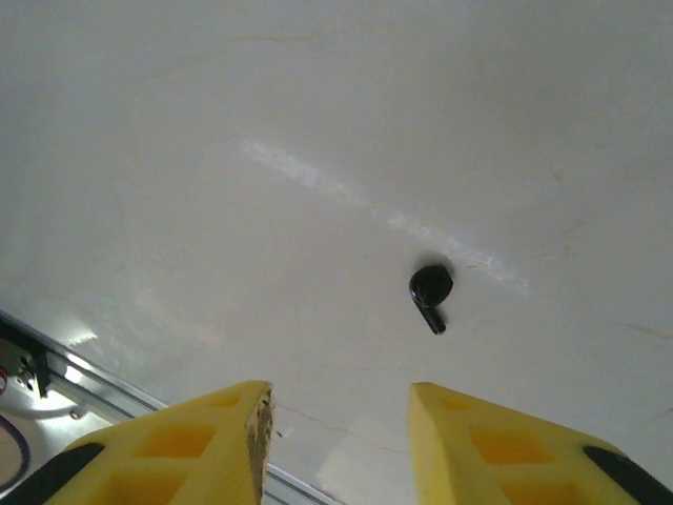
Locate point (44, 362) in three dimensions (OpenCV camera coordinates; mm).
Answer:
(-224, 87, 317)

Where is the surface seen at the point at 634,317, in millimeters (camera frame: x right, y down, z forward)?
(106, 23, 144)

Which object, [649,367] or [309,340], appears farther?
[309,340]

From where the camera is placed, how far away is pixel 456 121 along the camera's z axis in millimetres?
130

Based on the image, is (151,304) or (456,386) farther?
(151,304)

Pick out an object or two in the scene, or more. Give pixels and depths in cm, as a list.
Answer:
- loose black earbud (431, 289): 15.5 cm

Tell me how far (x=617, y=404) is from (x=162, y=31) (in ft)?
0.743

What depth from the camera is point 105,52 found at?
0.521ft

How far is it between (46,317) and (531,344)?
0.986ft

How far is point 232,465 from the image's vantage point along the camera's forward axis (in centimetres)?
6.4

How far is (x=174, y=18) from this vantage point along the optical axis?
0.143m

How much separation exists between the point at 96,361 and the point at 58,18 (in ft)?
0.731

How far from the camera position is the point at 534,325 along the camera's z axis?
15.9 cm

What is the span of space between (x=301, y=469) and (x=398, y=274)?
17.9cm

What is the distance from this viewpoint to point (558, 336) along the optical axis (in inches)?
6.21

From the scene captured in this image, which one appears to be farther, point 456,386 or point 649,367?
point 456,386

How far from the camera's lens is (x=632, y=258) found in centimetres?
13.4

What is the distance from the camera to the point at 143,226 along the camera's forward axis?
20.2 centimetres
